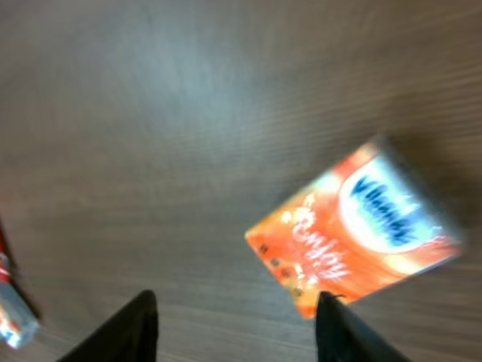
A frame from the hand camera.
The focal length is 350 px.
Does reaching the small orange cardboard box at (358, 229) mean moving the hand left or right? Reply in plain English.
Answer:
It's right for the small orange cardboard box at (358, 229).
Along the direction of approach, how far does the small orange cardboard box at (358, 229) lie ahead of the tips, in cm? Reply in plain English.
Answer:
That'd be 4.4 cm.
